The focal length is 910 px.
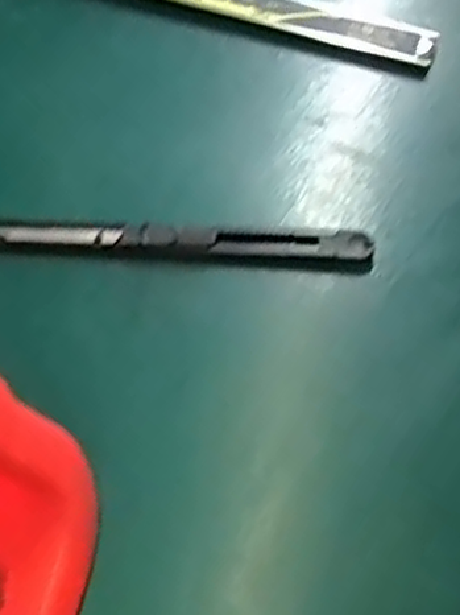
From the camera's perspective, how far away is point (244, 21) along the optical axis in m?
0.36

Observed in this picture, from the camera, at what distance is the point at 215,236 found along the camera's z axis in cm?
31.7

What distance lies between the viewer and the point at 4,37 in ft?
1.20

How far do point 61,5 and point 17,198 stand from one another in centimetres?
8.4

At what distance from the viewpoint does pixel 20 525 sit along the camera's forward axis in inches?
10.75

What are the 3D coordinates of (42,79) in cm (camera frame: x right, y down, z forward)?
(-7.4, -9.1, 36.2)

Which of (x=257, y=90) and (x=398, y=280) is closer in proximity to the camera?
(x=398, y=280)

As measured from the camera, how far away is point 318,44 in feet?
1.15

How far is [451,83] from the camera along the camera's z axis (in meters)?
0.34

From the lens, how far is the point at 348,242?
31.1 centimetres

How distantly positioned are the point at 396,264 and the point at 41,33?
17.2cm

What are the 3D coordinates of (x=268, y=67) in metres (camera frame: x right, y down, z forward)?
(0.015, -0.095, 0.354)

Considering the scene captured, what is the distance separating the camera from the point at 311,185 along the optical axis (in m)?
0.34

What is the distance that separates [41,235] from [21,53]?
8.7 centimetres

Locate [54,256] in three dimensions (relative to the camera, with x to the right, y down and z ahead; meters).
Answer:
(-0.061, -0.018, 0.322)

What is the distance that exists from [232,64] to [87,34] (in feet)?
0.20

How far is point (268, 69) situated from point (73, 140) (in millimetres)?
82

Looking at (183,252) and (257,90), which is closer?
(183,252)

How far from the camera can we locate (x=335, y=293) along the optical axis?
1.006ft

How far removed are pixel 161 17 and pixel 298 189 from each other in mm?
90
